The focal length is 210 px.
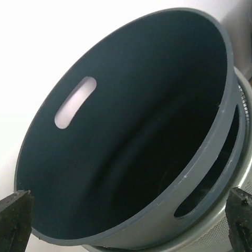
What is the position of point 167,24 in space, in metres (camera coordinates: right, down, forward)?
(0.042, -0.102, 0.208)

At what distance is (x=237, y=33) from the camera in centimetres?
48.5

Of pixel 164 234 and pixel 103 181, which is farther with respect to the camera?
pixel 103 181

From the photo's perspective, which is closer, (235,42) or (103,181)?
(103,181)

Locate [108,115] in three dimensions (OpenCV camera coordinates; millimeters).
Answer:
(-26, -15, 311)

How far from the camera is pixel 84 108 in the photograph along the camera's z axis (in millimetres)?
299

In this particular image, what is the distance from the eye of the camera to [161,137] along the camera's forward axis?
1.101 feet

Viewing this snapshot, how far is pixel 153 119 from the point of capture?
0.321m

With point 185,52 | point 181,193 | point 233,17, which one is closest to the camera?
point 181,193

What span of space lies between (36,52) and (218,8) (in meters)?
0.374

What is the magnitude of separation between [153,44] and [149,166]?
19.4 cm

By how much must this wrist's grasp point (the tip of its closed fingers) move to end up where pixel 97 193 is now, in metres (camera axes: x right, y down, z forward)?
(-0.040, 0.058, 0.186)

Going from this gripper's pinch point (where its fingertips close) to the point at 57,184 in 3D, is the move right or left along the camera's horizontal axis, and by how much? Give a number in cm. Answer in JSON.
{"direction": "left", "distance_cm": 8.2}

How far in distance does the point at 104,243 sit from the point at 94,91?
0.216 m

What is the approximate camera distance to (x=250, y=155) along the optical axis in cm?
13.8

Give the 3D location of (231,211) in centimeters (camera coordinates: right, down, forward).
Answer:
(4.6, 3.7, 8.8)

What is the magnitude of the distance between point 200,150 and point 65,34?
265 mm

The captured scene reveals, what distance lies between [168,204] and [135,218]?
1.9 centimetres

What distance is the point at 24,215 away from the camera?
87 mm

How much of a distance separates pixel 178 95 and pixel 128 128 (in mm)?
93

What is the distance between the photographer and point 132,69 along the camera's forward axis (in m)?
0.278

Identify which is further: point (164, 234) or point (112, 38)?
point (112, 38)

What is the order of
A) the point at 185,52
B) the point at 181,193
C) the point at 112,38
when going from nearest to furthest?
the point at 181,193, the point at 185,52, the point at 112,38

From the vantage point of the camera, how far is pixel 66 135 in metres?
0.282

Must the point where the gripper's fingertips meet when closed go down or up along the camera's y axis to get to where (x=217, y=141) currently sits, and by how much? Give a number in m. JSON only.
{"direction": "up", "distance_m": 0.027}

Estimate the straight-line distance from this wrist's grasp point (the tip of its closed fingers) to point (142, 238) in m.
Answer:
0.047

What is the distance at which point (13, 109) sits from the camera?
0.289 metres
